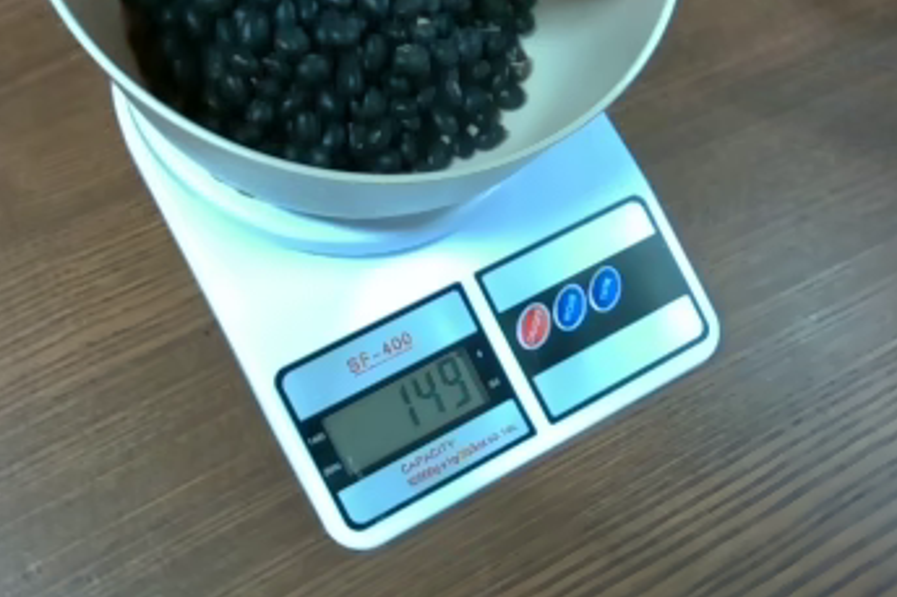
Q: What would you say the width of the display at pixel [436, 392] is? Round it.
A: The display at pixel [436, 392]: about 0.02 m.
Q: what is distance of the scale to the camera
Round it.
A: Close to 0.27 m.
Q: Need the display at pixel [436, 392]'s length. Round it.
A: It's 0.05 m long.
